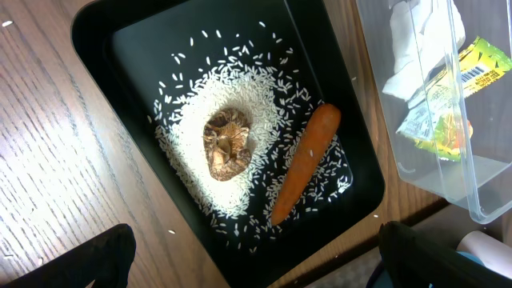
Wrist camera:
In the image, is the black tray at pixel (298, 17) down or up with respect to the carrot?
up
Suppose the fingers open to 0.054 m. Is the carrot narrow enough to slip between them? Yes or no?
yes
